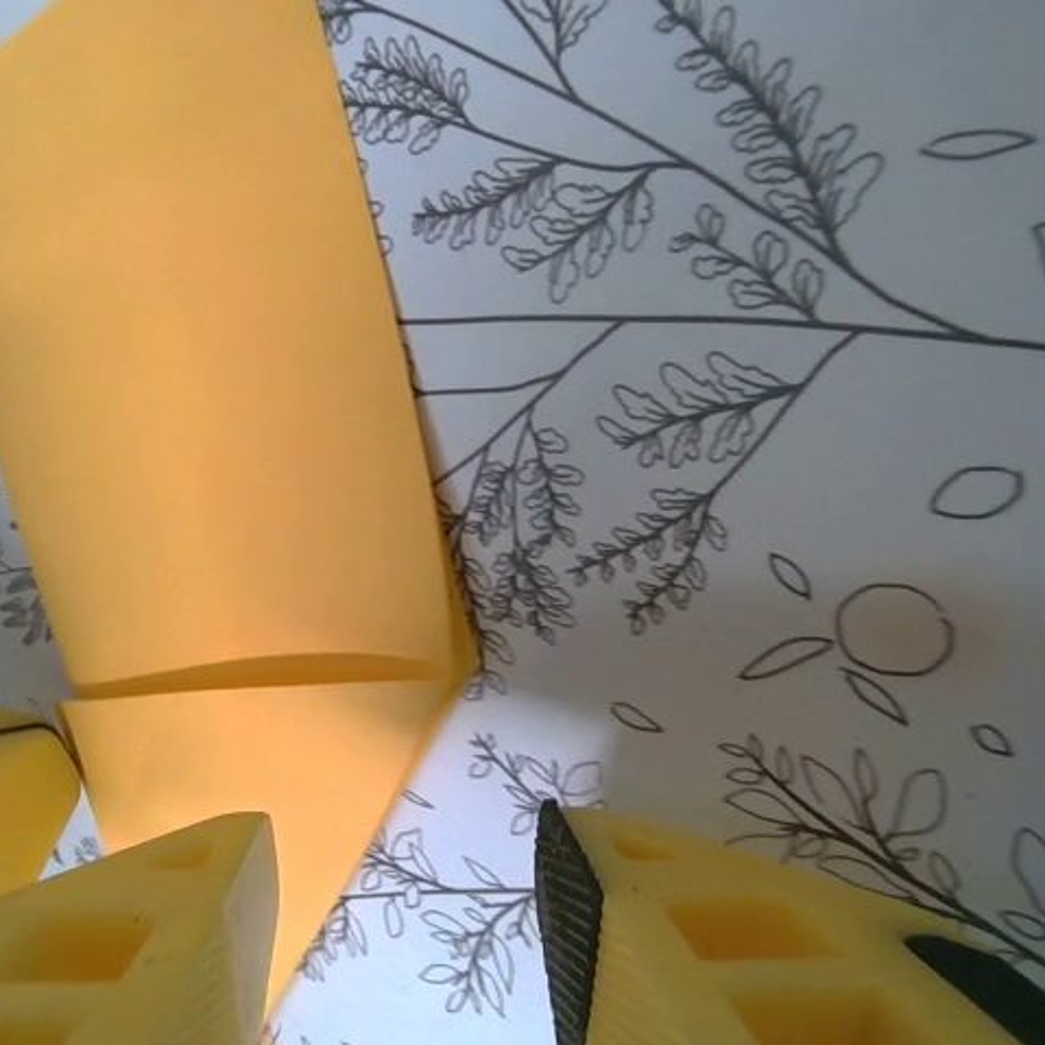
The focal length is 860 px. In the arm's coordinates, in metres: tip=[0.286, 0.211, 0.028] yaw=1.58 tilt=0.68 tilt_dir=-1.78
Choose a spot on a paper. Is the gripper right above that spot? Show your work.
Paper: pixel (190, 415)
Going straight down, the gripper lands at: (497, 773)
Gap right in the picture: about -0.048 m
Gap up in the picture: about 0.041 m
Picture right, in the arm's axes = (cos(yaw), sin(yaw)) = (cos(1.58), sin(1.58)) = (-0.009, 1.000)
Picture up, in the arm's axes = (-sin(yaw), cos(yaw)) = (-1.000, -0.009)
Move = gap right * picture right + gap up * picture up = -0.048 * (-0.009, 1.000) + 0.041 * (-1.000, -0.009) = (-0.041, -0.048) m
Goal = tip + move = (0.286, 0.211) + (-0.041, -0.048) = (0.245, 0.163) m
Length of the move = sqrt((-0.041)^2 + (-0.048)^2) = 0.063 m
Lined up (within 0.02 m)? 0.063 >= 0.02, so no
